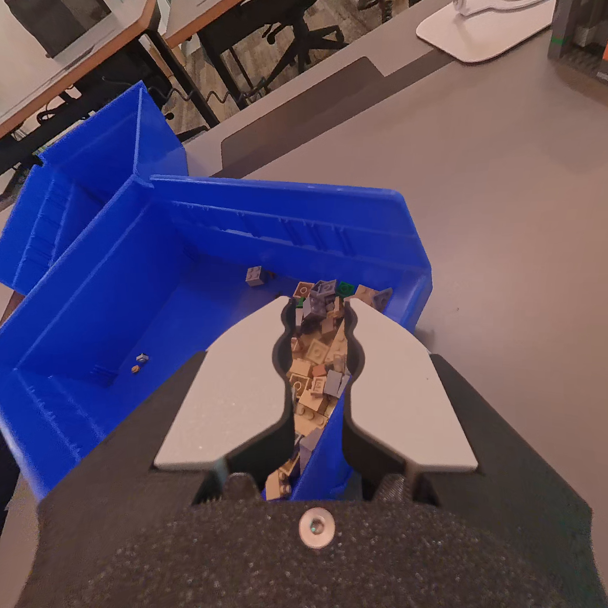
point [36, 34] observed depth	1878 millimeters.
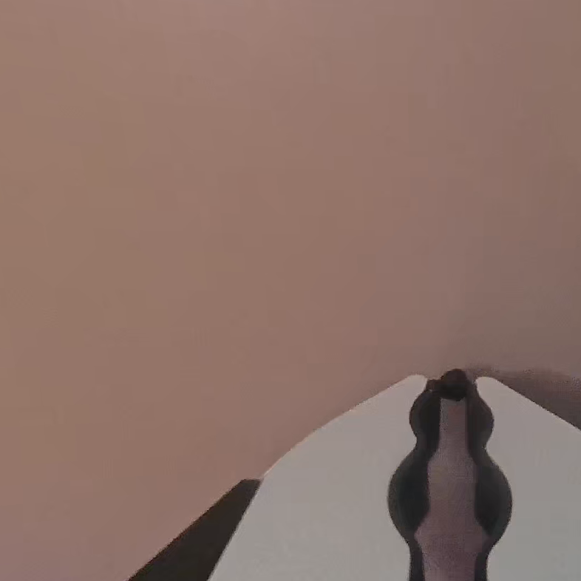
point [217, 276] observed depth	161 millimeters.
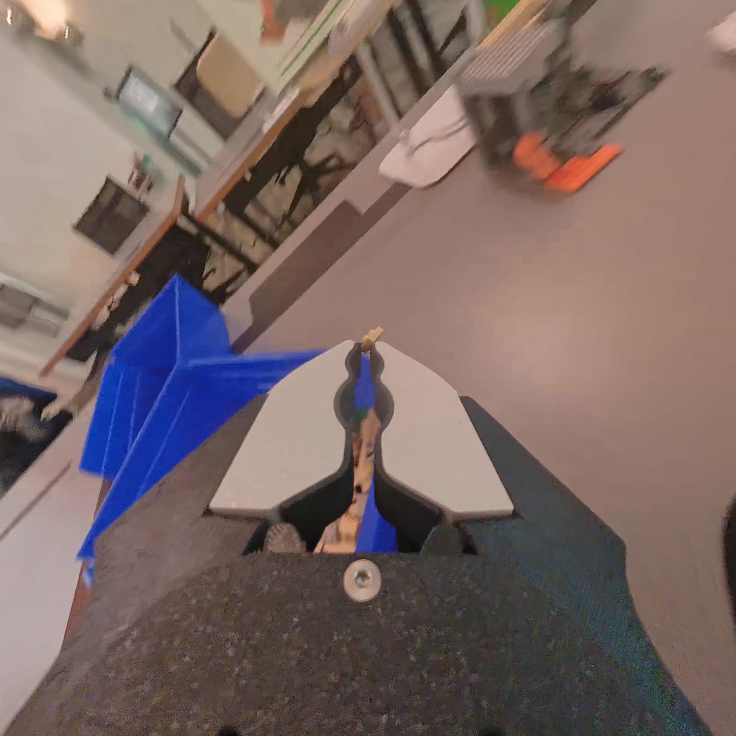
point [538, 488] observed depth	69 millimeters.
